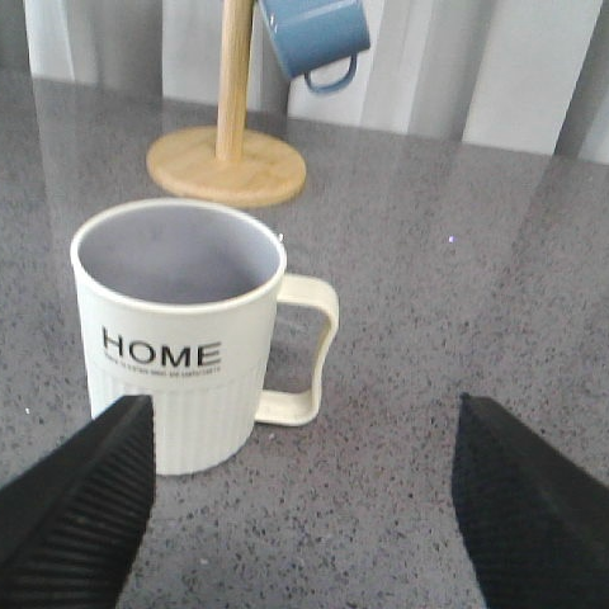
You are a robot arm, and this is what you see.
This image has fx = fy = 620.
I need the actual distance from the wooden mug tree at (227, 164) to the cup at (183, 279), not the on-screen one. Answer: It's about 0.233m.
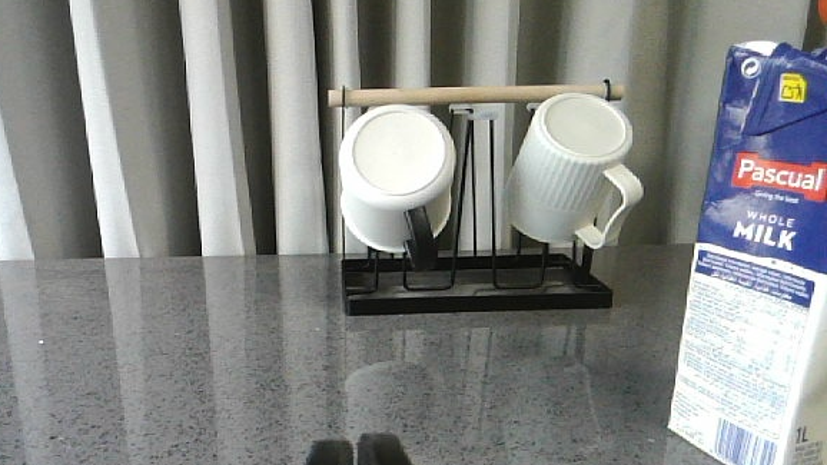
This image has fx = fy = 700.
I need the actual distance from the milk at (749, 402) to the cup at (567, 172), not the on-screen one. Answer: It's about 0.237m.
